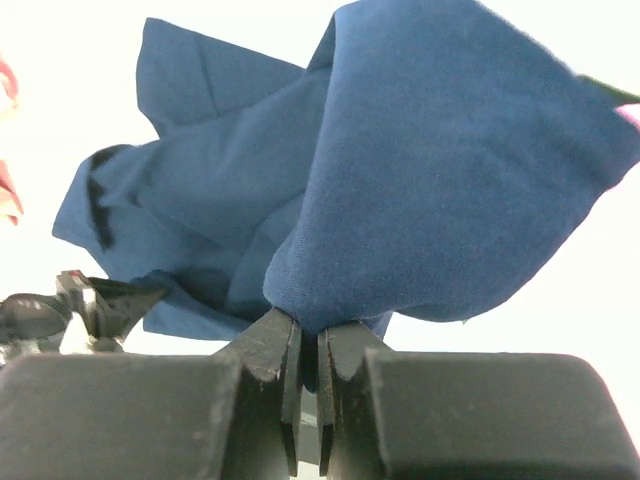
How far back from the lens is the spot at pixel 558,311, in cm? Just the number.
25.7
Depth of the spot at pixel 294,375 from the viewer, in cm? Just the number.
7.8
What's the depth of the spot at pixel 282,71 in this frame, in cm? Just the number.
30.9
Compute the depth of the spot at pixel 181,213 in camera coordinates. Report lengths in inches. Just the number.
15.7
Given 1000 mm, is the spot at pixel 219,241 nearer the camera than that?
Yep
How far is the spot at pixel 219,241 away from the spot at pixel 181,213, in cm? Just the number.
4.8
